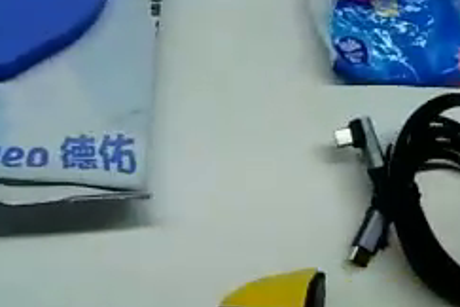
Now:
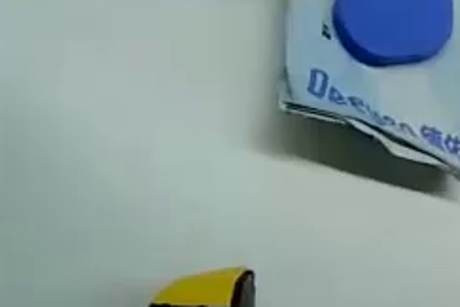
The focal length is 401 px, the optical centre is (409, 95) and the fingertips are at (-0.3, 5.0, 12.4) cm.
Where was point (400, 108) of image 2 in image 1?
[33, 130]
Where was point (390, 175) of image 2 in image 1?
[47, 223]
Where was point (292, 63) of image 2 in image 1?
out of view
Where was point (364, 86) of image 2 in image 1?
out of view
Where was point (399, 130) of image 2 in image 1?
[22, 165]
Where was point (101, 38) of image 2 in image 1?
out of view
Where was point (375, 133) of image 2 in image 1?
out of view
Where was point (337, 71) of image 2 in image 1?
out of view
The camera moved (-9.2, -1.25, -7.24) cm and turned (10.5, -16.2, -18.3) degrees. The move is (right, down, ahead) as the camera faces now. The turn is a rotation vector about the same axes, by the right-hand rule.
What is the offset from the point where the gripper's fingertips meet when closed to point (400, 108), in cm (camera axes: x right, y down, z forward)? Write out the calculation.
Match in image 1: (33, 130)
Lens distortion: too large to triangulate
Depth: about 19.4 cm
Right of the camera = (x - centre x) * depth / focal length = (400 - 409) * 19.4 / 401 = -0.4 cm
Down from the camera = (y - centre y) * depth / focal length = (108 - 95) * 19.4 / 401 = 0.6 cm
Offset = (right, down, depth) - fingertips = (-0.4, 0.6, 19.4) - (-0.3, 5.0, 12.4) = (-0.1, -4.4, 7.0) cm
Between the fingers? no
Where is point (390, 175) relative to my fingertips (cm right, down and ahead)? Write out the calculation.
Match in image 1: (47, 223)
Lens distortion: too large to triangulate
Depth: about 18.4 cm
Right of the camera = (x - centre x) * depth / focal length = (390 - 409) * 18.4 / 401 = -0.9 cm
Down from the camera = (y - centre y) * depth / focal length = (175 - 95) * 18.4 / 401 = 3.7 cm
Offset = (right, down, depth) - fingertips = (-0.9, 3.7, 18.4) - (-0.3, 5.0, 12.4) = (-0.6, -1.3, 6.0) cm
Between the fingers? no
